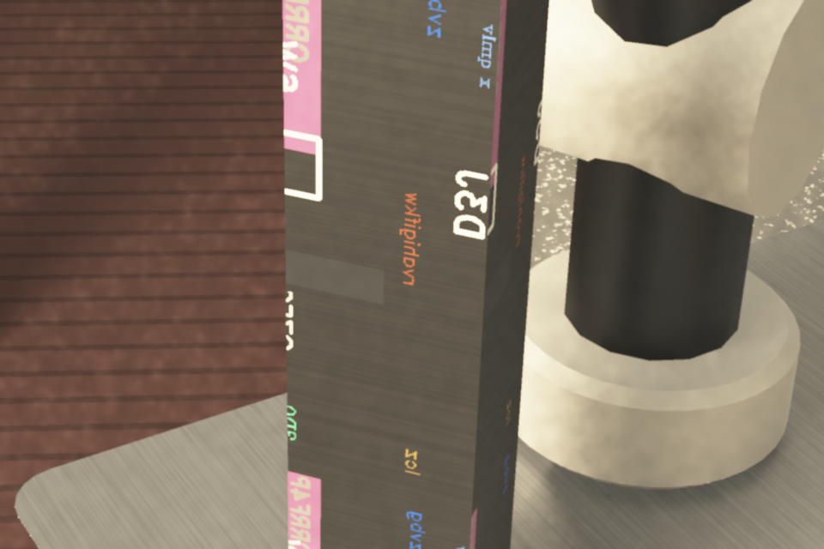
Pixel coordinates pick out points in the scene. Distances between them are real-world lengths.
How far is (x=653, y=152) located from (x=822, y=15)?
0.056 meters

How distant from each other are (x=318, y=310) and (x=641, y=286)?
0.138 m

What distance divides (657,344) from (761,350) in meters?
0.033

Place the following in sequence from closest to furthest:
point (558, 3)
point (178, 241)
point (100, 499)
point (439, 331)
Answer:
point (439, 331), point (558, 3), point (100, 499), point (178, 241)

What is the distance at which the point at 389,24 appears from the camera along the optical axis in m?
0.370

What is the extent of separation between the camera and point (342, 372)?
0.419 metres

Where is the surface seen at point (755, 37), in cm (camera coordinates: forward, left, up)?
(46.8, -8.6, 5.9)

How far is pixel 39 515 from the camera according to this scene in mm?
523

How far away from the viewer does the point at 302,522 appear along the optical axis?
1.466ft

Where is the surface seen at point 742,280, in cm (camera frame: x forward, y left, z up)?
(53.7, -9.5, -0.2)

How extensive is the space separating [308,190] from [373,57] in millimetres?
37

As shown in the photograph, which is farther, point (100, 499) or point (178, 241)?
point (178, 241)

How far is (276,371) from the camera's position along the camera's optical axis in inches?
83.00

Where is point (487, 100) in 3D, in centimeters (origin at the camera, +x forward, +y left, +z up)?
(37.1, -1.5, 3.4)

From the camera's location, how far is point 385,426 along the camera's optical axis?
1.387 ft

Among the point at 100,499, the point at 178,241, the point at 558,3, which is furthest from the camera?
the point at 178,241

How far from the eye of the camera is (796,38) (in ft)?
1.556

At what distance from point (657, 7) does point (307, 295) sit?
0.126m

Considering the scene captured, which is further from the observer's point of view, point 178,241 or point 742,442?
point 178,241

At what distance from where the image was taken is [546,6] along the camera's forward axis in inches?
15.55

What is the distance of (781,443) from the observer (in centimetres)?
56.0

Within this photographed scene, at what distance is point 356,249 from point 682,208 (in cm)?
13.7

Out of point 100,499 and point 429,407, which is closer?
point 429,407
